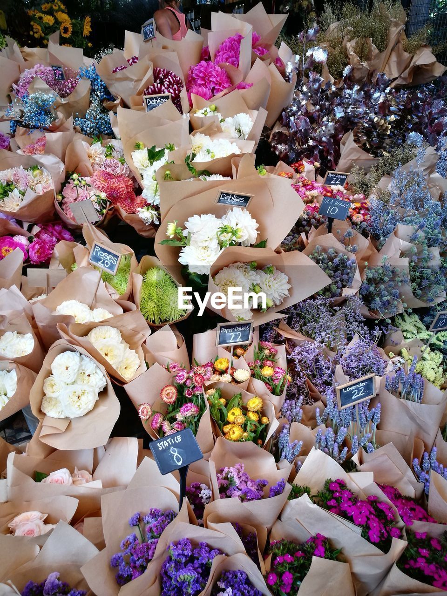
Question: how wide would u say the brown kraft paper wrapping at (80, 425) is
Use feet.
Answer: 0.7 feet

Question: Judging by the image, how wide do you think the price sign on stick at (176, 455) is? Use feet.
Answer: 0.3 feet

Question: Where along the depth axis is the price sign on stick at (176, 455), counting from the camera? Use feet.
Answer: 3.7 feet

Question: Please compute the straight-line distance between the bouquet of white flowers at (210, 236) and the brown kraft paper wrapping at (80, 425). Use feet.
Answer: 2.1 feet

